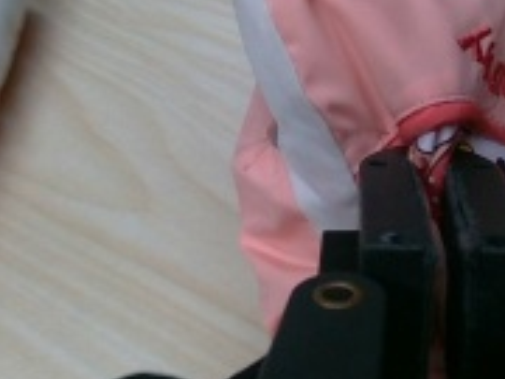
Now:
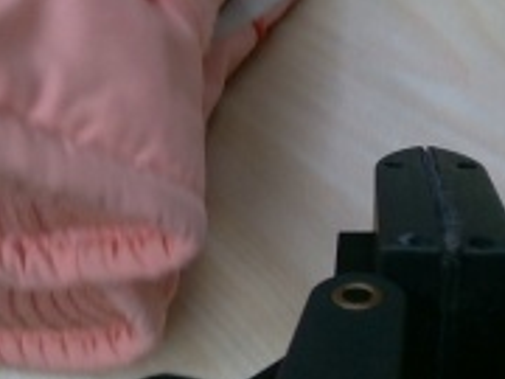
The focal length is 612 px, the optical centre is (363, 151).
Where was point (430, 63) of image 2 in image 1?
[116, 191]
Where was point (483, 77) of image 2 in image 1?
[164, 200]
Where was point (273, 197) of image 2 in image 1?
out of view
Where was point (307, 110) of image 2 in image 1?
out of view
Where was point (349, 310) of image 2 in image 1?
on the gripper
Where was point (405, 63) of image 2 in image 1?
[92, 194]
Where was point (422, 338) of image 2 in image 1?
on the gripper
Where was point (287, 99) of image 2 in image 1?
out of view
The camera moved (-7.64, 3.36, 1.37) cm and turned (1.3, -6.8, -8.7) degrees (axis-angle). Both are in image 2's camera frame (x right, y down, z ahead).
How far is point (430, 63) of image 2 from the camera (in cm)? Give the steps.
In image 1: (116, 191)
Lens distortion: small
With the camera's turn undone = (116, 191) rotated by (-1.3, 6.8, 8.7) degrees = (192, 172)
Shift in x = 192 - 430 = -238 px
Pixels from centre = 192 - 363 = -171 px
Depth = (focal length * move right - pixels from centre * move ahead) / shift = (612 * (-7.64) - (-171) * 1.37) / (-238) = (-4675.68 - (-234.27)) / (-238) = -4441.41 / (-238) = 18.7 cm
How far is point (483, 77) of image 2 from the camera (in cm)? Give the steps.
In image 1: (164, 200)
Lens distortion: small
With the camera's turn undone = (164, 200) rotated by (-1.3, 6.8, 8.7) degrees = (235, 188)
Shift in x = 235 - 483 = -248 px
Pixels from centre = 235 - 363 = -128 px
Depth = (focal length * move right - pixels from centre * move ahead) / shift = (612 * (-7.64) - (-128) * 1.37) / (-248) = (-4675.68 - (-175.36)) / (-248) = -4500.32 / (-248) = 18.1 cm
